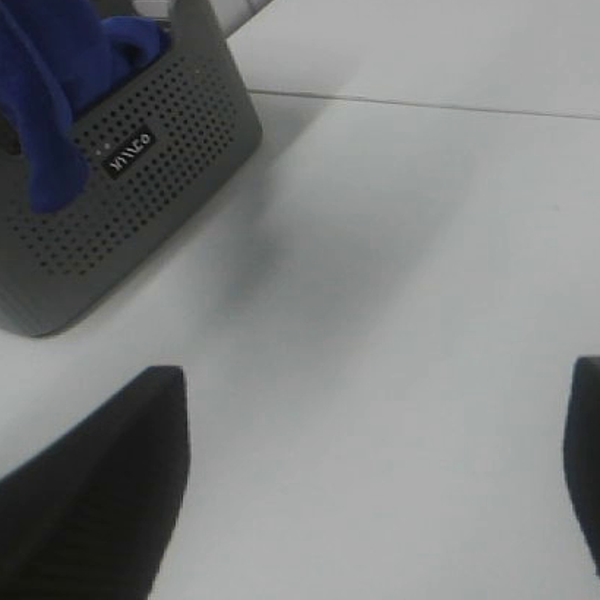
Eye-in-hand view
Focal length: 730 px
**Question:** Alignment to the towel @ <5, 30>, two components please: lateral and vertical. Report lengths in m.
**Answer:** Left by 0.196 m; up by 0.026 m

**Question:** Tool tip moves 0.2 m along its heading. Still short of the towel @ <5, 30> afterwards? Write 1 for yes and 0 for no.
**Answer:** 1

